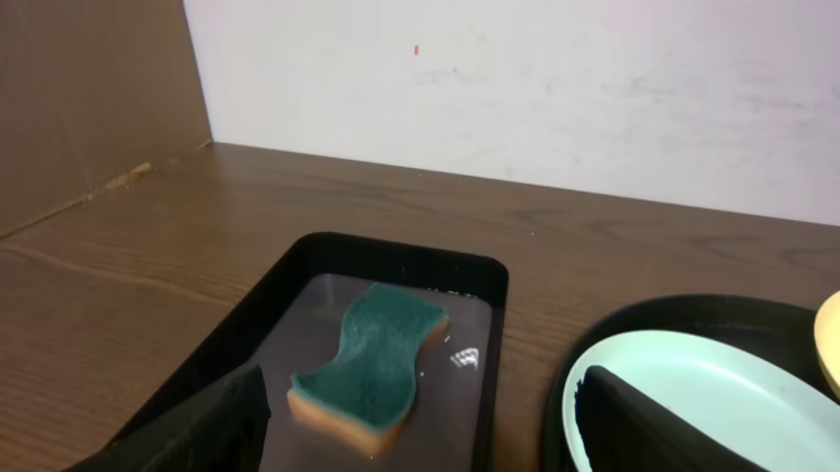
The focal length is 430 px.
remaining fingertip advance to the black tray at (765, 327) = 21.1 cm.
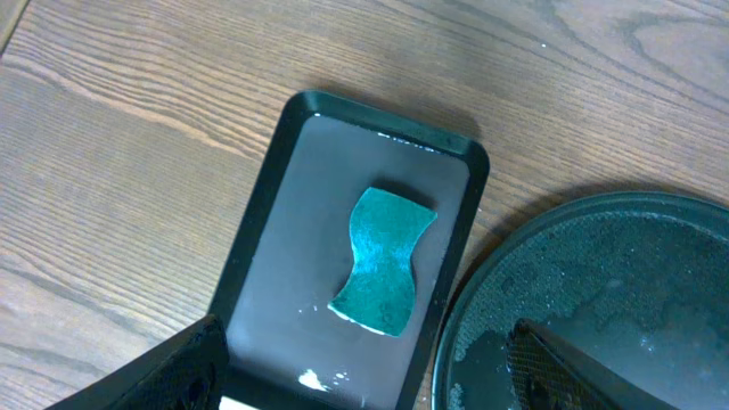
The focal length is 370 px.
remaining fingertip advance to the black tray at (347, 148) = 27.8 cm.
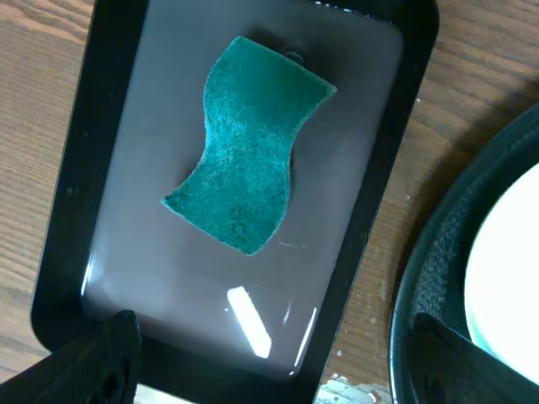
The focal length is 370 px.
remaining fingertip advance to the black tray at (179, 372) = 9.9 cm.
